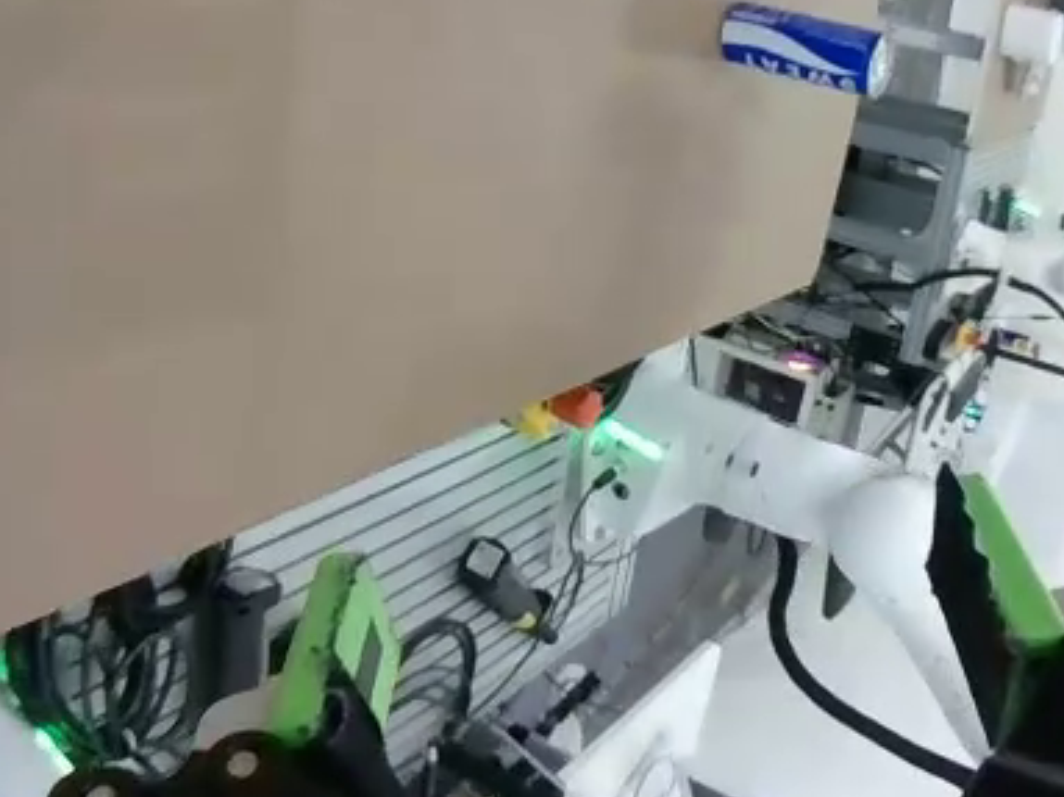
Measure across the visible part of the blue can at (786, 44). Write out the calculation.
Physical span ≈ 13.1 cm
Edges: (724, 32), (887, 66)
Apparent span = √((887 − 724)² + (66 − 32)²) = 167 px
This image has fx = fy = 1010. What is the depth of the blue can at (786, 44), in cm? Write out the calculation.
Distance = focal length × physical span ÷ apparent span = 1010 × 13.1 ÷ 167 = 79.2 cm
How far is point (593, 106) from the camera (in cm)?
67.3
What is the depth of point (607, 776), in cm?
121.5
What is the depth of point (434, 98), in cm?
53.9
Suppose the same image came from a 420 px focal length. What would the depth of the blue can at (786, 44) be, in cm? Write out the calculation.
Distance = focal length × physical span ÷ apparent span = 420 × 13.1 ÷ 167 = 32.9 cm
